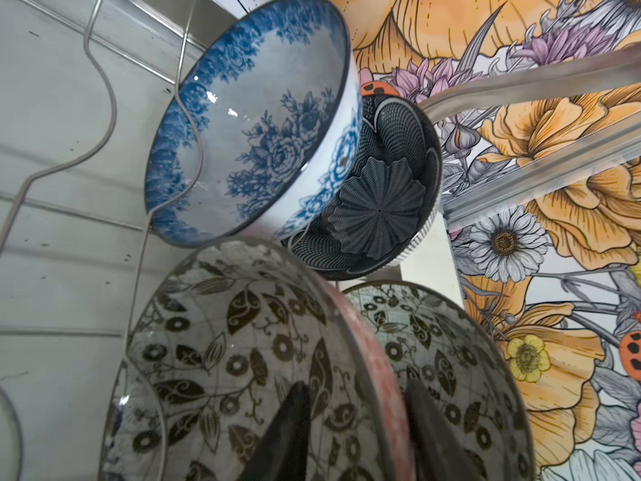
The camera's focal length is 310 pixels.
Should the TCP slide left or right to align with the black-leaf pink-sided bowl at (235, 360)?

left

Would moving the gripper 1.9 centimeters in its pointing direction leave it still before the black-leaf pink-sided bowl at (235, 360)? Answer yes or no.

Yes

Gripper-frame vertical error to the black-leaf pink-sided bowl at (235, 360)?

Down 2.2 centimeters

